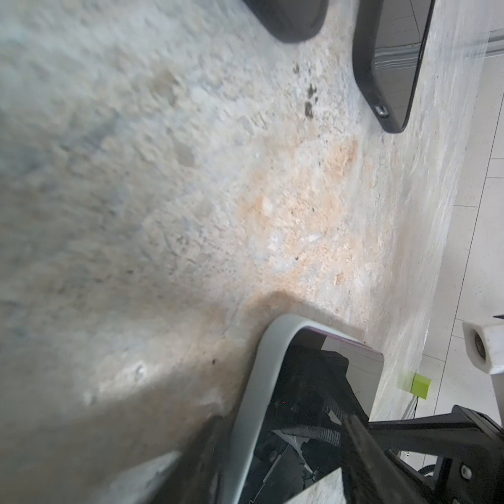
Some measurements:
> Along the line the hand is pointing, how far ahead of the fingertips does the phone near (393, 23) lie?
The phone near (393, 23): 10.8 cm.
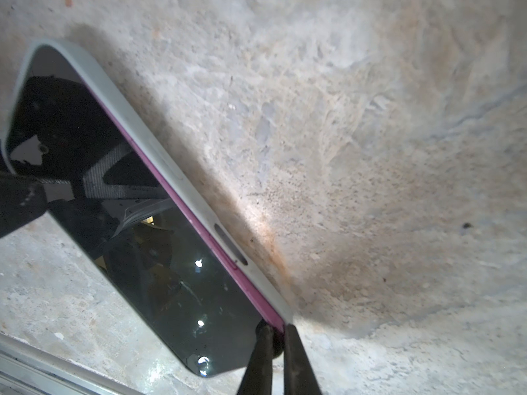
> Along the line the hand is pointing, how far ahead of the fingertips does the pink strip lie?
The pink strip: 0.5 cm.
